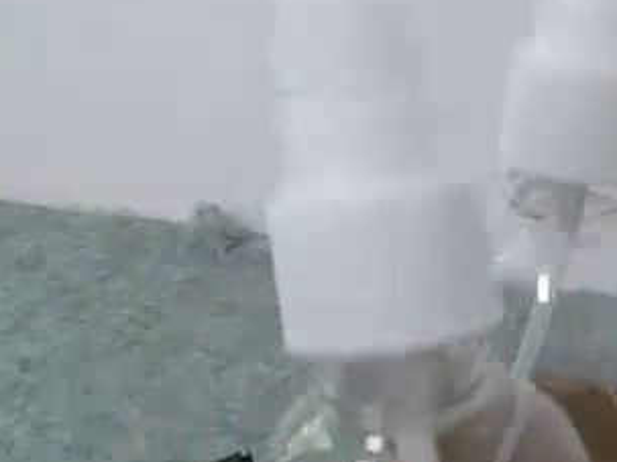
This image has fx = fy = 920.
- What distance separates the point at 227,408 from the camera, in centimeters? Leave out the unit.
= 29.5
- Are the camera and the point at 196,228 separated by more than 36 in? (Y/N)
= N
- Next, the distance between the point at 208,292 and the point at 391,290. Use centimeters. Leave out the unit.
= 28.5
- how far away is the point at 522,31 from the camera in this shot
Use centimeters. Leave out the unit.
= 30.7
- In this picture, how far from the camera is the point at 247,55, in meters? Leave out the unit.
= 0.380
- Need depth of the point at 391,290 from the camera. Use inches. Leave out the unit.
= 3.7
